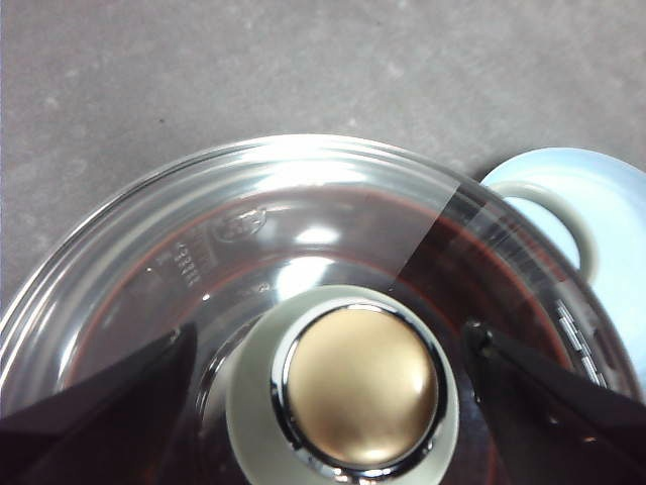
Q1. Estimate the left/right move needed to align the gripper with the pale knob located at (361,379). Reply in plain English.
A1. The TCP must translate sideways to align with the pale knob located at (361,379), by 0.008m right.

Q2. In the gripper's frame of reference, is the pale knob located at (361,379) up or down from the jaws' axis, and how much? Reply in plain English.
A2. In the end effector frame, the vertical misalignment between the approach axis and the pale knob located at (361,379) is 0.005m down.

